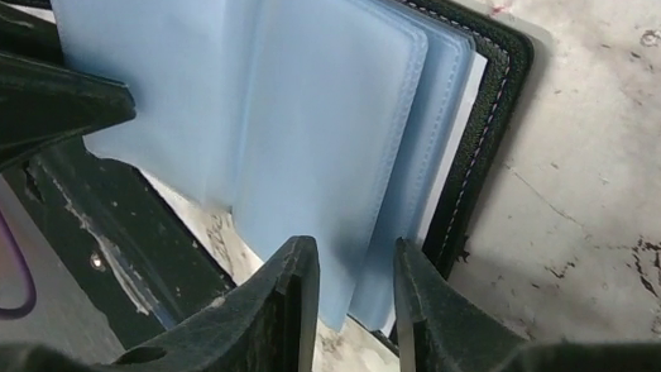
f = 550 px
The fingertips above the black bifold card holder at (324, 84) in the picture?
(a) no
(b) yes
a
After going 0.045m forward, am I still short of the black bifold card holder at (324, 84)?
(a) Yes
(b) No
b
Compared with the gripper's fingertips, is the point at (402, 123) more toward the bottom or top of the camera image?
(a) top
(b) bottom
a
